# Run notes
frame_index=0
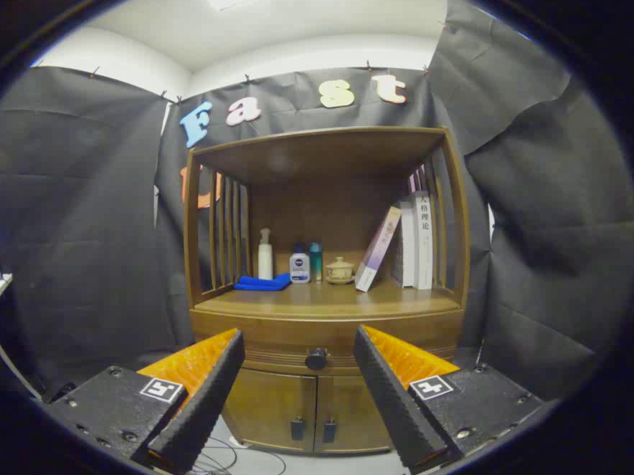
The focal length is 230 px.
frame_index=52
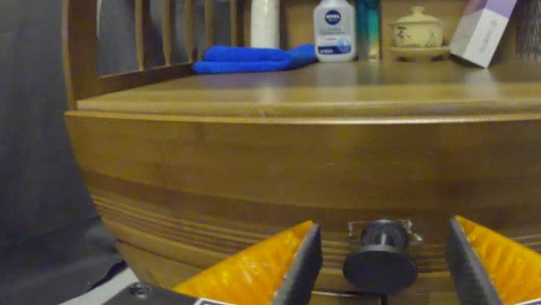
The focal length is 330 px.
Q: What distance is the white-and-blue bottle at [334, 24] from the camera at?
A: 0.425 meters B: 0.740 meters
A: A
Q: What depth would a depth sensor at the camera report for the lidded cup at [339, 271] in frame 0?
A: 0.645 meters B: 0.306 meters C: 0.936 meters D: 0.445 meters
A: A
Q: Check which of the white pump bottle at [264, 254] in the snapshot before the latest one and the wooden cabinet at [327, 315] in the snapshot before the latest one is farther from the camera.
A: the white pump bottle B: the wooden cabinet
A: A
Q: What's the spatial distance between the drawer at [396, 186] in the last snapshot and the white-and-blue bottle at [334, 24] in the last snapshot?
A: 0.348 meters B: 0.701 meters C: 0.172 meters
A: A
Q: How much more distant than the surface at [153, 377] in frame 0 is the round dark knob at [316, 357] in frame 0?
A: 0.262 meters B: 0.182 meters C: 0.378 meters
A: A
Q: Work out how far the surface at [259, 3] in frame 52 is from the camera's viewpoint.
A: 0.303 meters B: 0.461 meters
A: B
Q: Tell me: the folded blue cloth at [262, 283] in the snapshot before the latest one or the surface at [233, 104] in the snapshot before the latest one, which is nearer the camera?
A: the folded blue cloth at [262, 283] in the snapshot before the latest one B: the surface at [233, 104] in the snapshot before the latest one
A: A
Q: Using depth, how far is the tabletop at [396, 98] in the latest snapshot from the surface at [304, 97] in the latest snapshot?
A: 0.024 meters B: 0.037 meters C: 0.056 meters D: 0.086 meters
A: C
